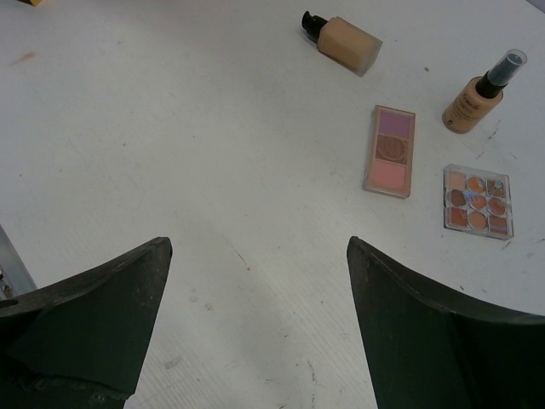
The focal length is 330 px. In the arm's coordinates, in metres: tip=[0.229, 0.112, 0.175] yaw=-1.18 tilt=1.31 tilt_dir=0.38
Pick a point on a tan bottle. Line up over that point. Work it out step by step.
Tan bottle: at (478, 98)
Spot straight below the gripper: (251, 301)
Gap right in the picture ≈ 0.219 m
Gap up in the picture ≈ 0.194 m
Picture right, in the arm's axes = (cos(yaw), sin(yaw)) = (cos(-1.18), sin(-1.18)) = (0.381, -0.925)
Picture up, in the arm's axes = (-sin(yaw), cos(yaw)) = (0.925, 0.381)
Move = gap right × picture right + gap up × picture up = 0.219 × (0.381, -0.925) + 0.194 × (0.925, 0.381) = (0.263, -0.129) m
New position = tip + move = (0.229, 0.112) + (0.263, -0.129) = (0.492, -0.017) m
Length of the move = √(0.263² + (-0.129)²) = 0.293 m
Lined up to begin with (within 0.02 m)? 0.293 ≥ 0.02, so no
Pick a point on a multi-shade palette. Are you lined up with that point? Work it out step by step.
Multi-shade palette: at (478, 201)
Spot straight below the gripper: (251, 301)
Gap right in the picture ≈ 0.230 m
Gap up in the picture ≈ 0.103 m
Picture right, in the arm's axes = (cos(yaw), sin(yaw)) = (cos(-1.18), sin(-1.18)) = (0.381, -0.925)
Picture up, in the arm's axes = (-sin(yaw), cos(yaw)) = (0.925, 0.381)
Move = gap right × picture right + gap up × picture up = 0.230 × (0.381, -0.925) + 0.103 × (0.925, 0.381) = (0.183, -0.174) m
New position = tip + move = (0.229, 0.112) + (0.183, -0.174) = (0.412, -0.062) m
Length of the move = √(0.183² + (-0.174)²) = 0.253 m
Lined up (within 0.02 m)? 0.253 ≥ 0.02, so no
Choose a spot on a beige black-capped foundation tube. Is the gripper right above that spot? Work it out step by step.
Beige black-capped foundation tube: at (345, 43)
Spot straight below the gripper: (251, 301)
Gap right in the picture ≈ 0.096 m
Gap up in the picture ≈ 0.286 m
Picture right, in the arm's axes = (cos(yaw), sin(yaw)) = (cos(-1.18), sin(-1.18)) = (0.381, -0.925)
Picture up, in the arm's axes = (-sin(yaw), cos(yaw)) = (0.925, 0.381)
Move = gap right × picture right + gap up × picture up = 0.096 × (0.381, -0.925) + 0.286 × (0.925, 0.381) = (0.301, 0.020) m
New position = tip + move = (0.229, 0.112) + (0.301, 0.020) = (0.530, 0.132) m
Length of the move = √(0.301² + 0.020²) = 0.302 m
Lined up (within 0.02 m)? 0.302 ≥ 0.02, so no
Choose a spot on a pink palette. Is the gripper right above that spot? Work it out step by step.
Pink palette: at (390, 151)
Spot straight below the gripper: (251, 301)
Gap right in the picture ≈ 0.141 m
Gap up in the picture ≈ 0.156 m
Picture right, in the arm's axes = (cos(yaw), sin(yaw)) = (cos(-1.18), sin(-1.18)) = (0.381, -0.925)
Picture up, in the arm's axes = (-sin(yaw), cos(yaw)) = (0.925, 0.381)
Move = gap right × picture right + gap up × picture up = 0.141 × (0.381, -0.925) + 0.156 × (0.925, 0.381) = (0.198, -0.071) m
New position = tip + move = (0.229, 0.112) + (0.198, -0.071) = (0.427, 0.041) m
Length of the move = √(0.198² + (-0.071)²) = 0.210 m
Lined up (within 0.02 m)? 0.210 ≥ 0.02, so no
